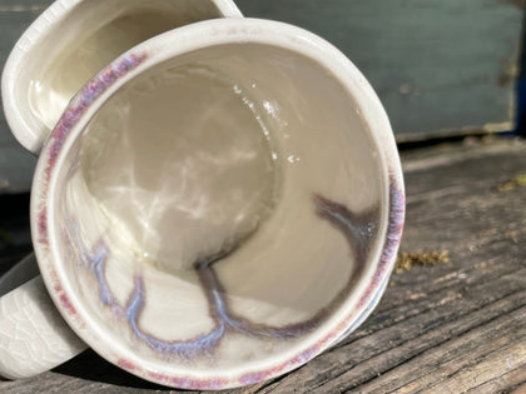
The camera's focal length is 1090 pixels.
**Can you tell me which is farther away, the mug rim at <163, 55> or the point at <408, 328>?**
The point at <408, 328>

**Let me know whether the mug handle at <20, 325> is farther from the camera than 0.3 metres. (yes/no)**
No

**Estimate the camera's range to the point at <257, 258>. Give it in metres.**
0.293 metres

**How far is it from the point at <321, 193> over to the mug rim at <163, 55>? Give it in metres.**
0.068 metres

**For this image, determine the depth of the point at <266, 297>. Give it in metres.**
0.277 metres

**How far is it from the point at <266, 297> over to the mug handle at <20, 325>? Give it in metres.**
0.064 metres

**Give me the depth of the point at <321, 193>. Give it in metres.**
0.277 metres

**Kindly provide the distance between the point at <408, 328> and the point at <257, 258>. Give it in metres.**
0.048 metres

